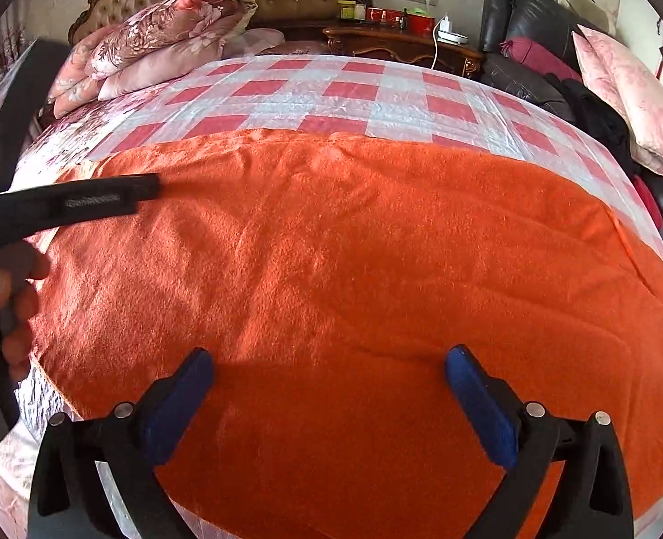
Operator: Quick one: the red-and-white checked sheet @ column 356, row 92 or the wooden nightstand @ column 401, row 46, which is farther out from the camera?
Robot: the wooden nightstand
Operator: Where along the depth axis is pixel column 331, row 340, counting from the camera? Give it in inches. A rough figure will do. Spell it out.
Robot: four inches
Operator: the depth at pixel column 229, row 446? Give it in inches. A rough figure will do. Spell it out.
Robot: four inches
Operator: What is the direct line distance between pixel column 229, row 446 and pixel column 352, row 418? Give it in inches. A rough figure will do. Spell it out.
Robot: two inches
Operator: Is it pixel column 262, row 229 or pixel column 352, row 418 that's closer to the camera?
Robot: pixel column 352, row 418
